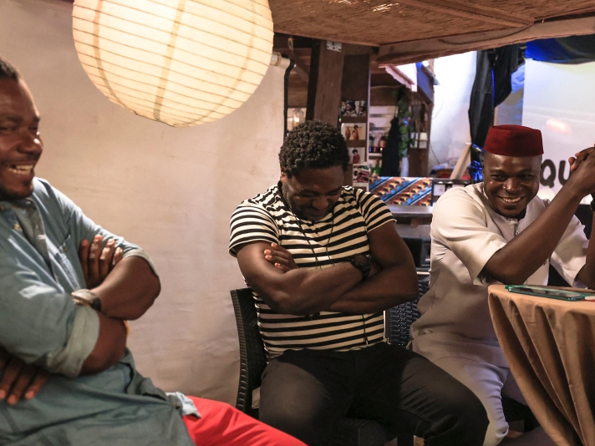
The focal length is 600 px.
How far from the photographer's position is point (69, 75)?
3.30 m

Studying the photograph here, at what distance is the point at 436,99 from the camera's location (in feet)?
37.6

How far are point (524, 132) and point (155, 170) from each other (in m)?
2.09

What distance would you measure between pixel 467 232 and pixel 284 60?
2.00 m

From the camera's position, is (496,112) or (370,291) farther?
(496,112)

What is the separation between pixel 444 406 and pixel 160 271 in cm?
197

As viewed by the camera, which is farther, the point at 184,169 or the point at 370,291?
the point at 184,169

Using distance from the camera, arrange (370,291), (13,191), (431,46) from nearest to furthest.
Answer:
1. (13,191)
2. (370,291)
3. (431,46)

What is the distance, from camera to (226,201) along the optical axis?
398cm

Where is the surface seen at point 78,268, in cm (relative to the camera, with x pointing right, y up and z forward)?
(-72, -15, 195)

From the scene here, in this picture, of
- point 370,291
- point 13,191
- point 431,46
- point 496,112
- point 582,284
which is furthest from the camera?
point 496,112

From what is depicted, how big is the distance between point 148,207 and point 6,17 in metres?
1.24

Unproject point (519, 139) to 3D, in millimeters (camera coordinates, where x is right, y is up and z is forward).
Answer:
(1080, 408, 2945)

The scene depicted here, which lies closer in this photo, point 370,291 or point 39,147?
point 39,147

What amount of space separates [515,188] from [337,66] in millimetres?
1676

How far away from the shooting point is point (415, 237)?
262 inches

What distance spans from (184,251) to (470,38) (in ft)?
7.54

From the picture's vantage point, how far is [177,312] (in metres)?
3.75

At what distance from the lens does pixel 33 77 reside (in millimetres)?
3168

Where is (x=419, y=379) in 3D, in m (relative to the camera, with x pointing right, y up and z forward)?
(0.51, -0.65, 2.48)

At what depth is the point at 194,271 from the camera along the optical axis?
382 cm

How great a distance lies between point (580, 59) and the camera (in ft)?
23.3

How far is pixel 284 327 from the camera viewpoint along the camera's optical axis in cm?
262
